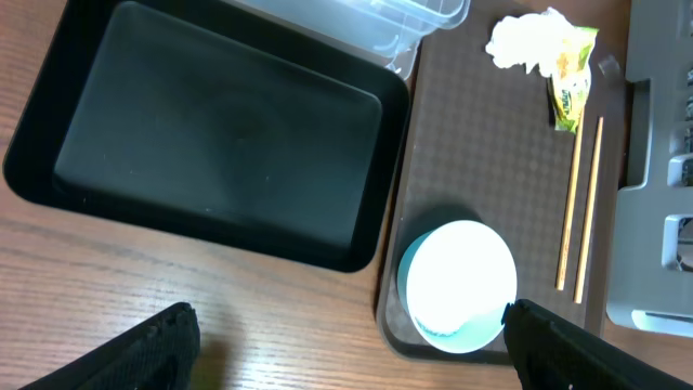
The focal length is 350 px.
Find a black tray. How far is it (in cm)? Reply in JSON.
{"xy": [210, 130], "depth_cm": 30.4}
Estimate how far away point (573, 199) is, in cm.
43.1
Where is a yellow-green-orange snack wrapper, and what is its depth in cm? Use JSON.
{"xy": [571, 77], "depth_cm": 42.7}
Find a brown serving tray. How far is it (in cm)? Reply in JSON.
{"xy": [489, 156], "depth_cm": 39.7}
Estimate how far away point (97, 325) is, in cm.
26.8
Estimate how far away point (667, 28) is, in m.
0.447
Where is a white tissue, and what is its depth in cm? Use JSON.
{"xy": [527, 36], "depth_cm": 39.0}
